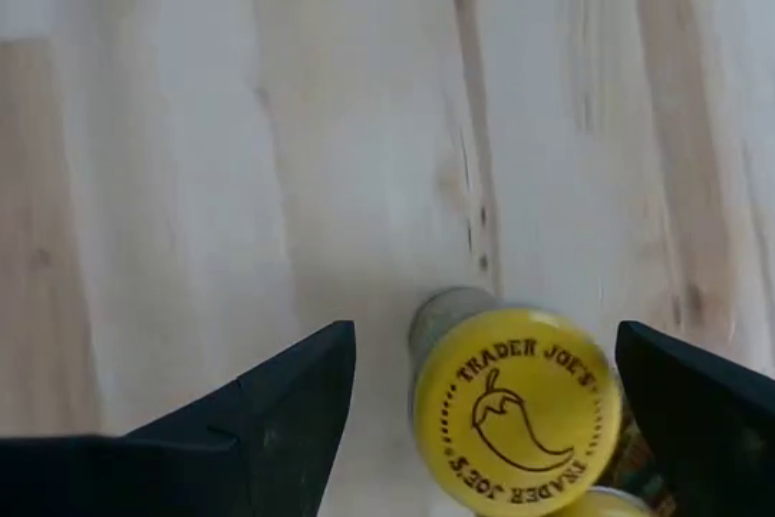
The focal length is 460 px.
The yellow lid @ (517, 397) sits 0.014 m from the gripper's fingertips.
